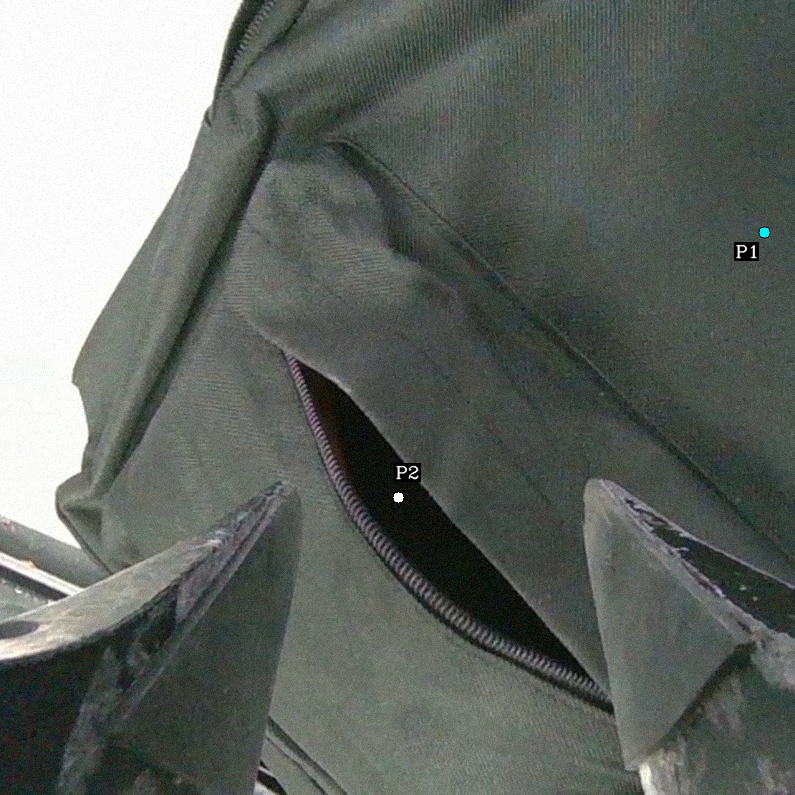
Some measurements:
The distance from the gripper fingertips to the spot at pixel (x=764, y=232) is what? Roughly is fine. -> 11cm
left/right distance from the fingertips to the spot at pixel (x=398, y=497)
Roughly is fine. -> Left: 1cm
